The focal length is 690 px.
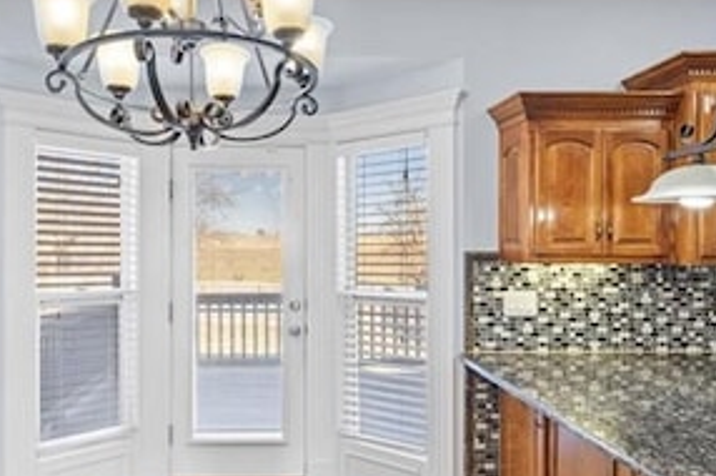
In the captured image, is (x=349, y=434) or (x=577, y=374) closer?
(x=577, y=374)

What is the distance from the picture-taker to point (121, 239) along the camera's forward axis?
3.86 metres

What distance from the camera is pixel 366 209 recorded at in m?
3.97

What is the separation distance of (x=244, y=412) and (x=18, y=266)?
5.05ft

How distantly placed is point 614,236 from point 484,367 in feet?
2.86

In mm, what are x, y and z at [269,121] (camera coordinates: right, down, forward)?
(-531, -672, 3932)

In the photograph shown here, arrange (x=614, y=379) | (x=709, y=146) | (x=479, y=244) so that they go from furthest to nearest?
(x=479, y=244)
(x=614, y=379)
(x=709, y=146)

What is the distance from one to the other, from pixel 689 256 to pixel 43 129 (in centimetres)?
325

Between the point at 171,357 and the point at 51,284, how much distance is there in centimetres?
82

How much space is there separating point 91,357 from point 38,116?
1354 mm

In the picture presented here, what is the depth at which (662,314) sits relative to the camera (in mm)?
3760

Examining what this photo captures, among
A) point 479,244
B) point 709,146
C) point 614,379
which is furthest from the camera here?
point 479,244

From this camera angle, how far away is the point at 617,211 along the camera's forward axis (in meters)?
3.41

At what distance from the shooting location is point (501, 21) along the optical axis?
367 centimetres

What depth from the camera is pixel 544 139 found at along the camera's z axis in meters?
3.36

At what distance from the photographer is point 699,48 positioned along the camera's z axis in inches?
149

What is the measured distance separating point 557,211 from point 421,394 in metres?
1.20

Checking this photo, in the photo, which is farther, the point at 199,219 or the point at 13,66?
the point at 199,219

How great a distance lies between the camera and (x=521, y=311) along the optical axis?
3.67 meters

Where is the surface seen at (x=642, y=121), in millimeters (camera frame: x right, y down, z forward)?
(1316, -553, 3432)

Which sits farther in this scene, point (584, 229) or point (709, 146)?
point (584, 229)

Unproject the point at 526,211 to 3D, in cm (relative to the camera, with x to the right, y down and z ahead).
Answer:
(77, -13, 337)

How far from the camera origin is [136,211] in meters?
3.90
